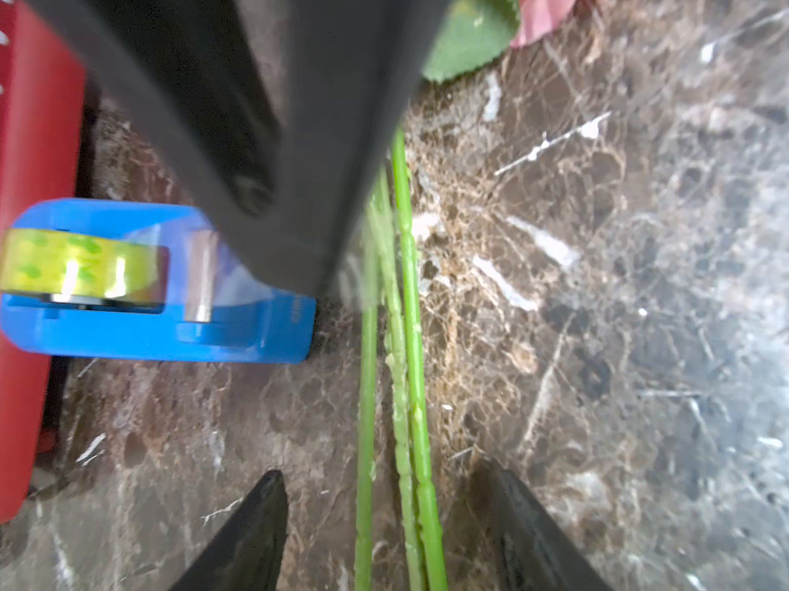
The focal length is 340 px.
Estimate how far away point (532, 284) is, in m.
0.104
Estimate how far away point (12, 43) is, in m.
0.167
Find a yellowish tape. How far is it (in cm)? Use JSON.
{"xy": [58, 263], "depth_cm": 10.6}
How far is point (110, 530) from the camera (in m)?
0.168
